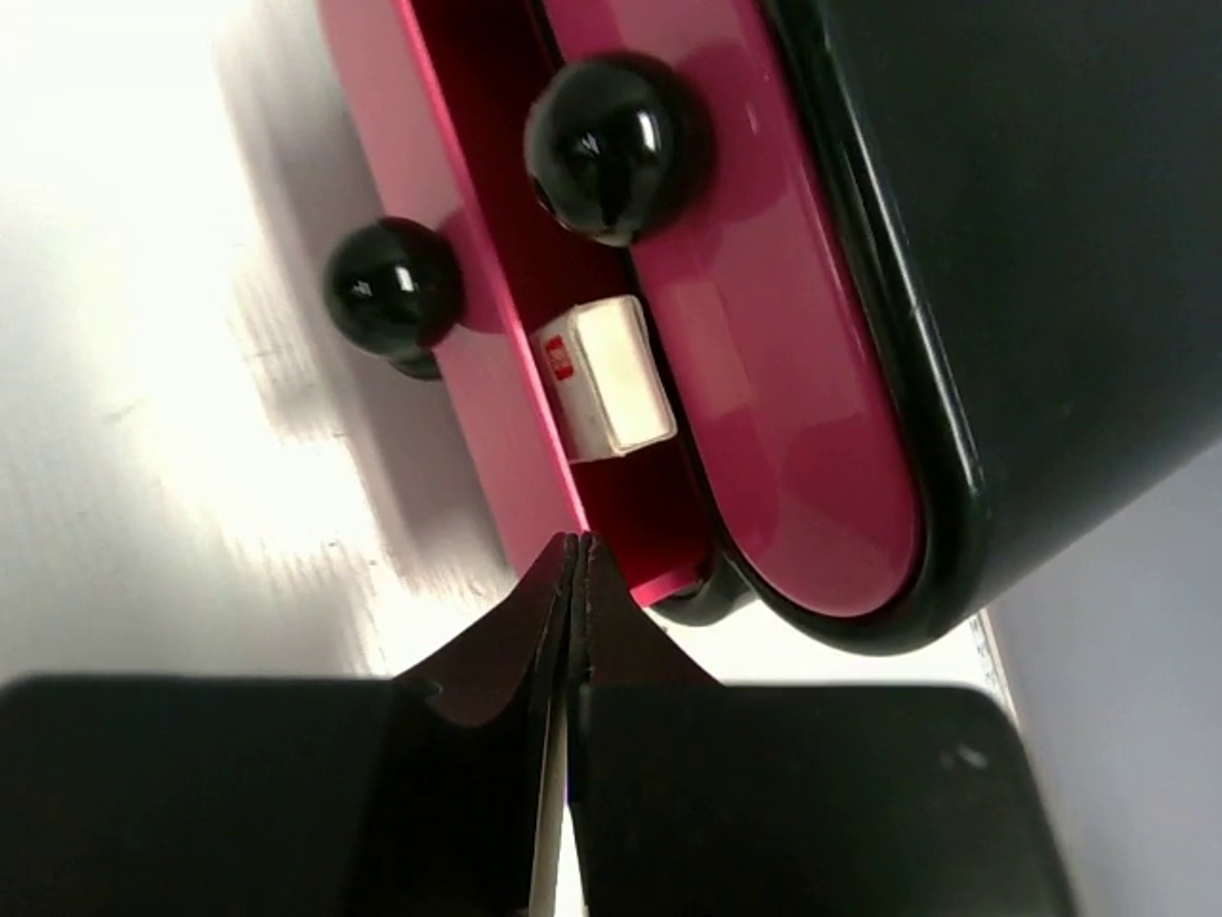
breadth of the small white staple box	2 centimetres.
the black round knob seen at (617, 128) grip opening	3 centimetres.
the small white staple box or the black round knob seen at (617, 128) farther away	The small white staple box.
